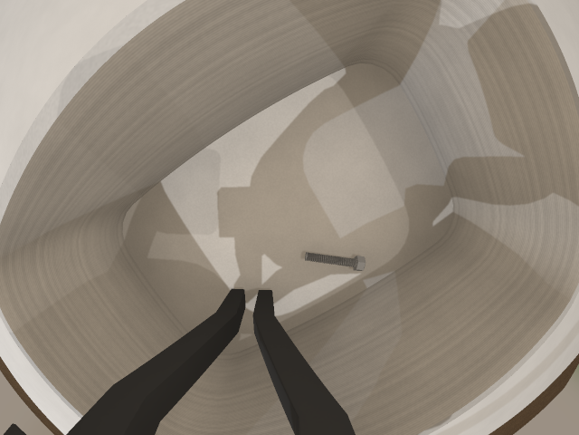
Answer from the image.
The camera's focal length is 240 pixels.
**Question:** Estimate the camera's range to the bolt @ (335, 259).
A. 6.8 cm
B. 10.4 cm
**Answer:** B.

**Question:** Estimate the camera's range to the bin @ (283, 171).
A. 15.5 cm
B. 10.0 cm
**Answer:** B.

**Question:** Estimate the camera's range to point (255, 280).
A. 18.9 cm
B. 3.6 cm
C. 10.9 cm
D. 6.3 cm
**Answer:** C.

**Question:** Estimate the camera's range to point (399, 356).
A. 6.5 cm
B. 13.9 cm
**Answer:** A.

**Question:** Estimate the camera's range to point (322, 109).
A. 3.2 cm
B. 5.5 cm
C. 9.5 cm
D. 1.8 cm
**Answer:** C.

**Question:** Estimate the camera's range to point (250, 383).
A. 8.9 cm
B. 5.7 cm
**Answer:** A.

